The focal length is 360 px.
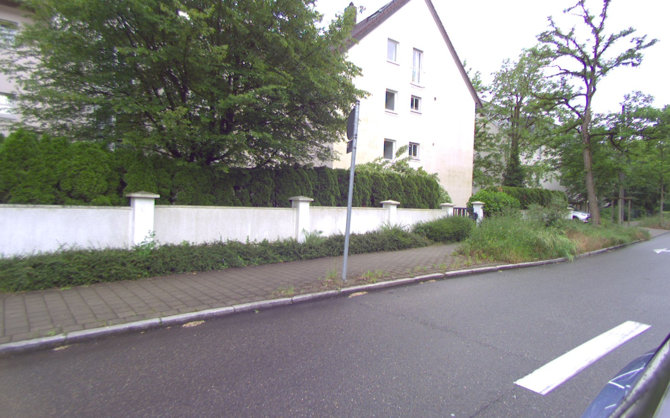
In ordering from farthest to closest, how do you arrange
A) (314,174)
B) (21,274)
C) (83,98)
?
(314,174) → (83,98) → (21,274)

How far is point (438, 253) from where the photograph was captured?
9912mm

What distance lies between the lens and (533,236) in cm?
991

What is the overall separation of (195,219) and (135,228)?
1.20m

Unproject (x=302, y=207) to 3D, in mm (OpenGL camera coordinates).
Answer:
(-860, 38, -9598)

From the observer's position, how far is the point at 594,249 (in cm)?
1175

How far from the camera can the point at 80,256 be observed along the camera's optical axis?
5.95m

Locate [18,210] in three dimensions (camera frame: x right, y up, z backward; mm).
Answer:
(-5170, -24, -5818)

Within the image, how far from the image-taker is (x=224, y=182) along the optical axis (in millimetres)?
8612

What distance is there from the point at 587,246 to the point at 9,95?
52.9 ft

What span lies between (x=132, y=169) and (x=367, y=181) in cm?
716

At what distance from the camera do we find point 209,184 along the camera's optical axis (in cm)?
842

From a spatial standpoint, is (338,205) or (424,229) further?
(424,229)

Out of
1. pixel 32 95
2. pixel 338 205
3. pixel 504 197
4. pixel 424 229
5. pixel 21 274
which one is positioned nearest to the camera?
pixel 21 274

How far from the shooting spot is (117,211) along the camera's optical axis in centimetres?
681

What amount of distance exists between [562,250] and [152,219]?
10.8 meters

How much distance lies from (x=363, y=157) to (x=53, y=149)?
14167 mm

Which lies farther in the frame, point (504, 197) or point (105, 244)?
point (504, 197)

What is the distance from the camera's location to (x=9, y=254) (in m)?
5.76

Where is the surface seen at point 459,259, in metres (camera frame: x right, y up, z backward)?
(3.03, -1.19, -8.80)

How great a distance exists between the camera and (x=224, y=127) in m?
10.1

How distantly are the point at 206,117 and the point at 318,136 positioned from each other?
3523 millimetres
